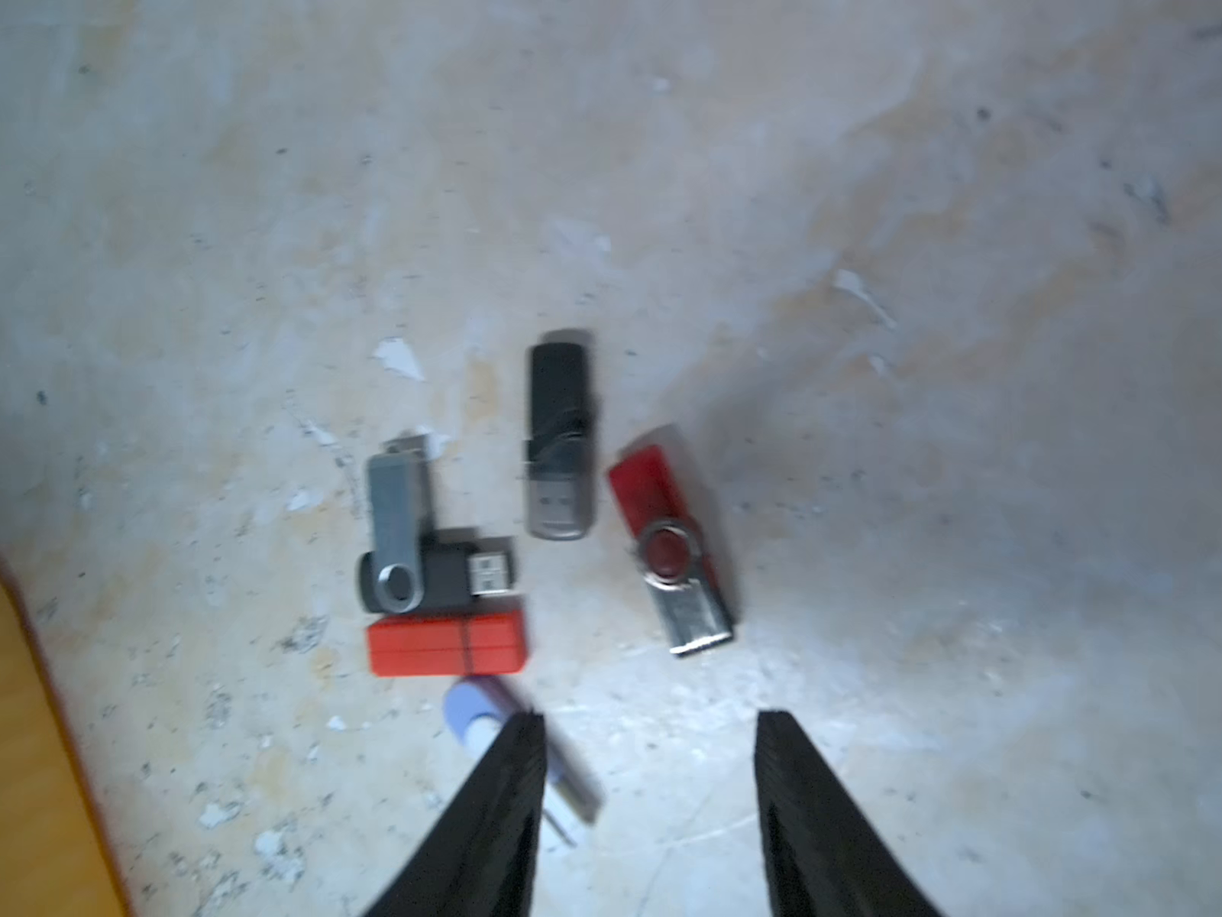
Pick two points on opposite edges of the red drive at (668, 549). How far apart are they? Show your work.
Actual span ≈ 1.9 cm
Opposite edges: (637, 560), (702, 538)
Span in pixels = √((702 − 637)² + (560 − 538)²) = 69 px
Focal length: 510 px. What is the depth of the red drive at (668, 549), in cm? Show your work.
Depth = focal length × actual span / span in pixels = 510 × 1.9 / 69 = 14.0 cm
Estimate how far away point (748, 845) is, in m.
0.150
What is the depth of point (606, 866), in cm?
16.2
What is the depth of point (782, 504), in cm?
14.4
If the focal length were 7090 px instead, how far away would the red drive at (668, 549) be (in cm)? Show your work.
Depth = focal length × actual span / span in pixels = 7090 × 1.9 / 69 = 195.2 cm
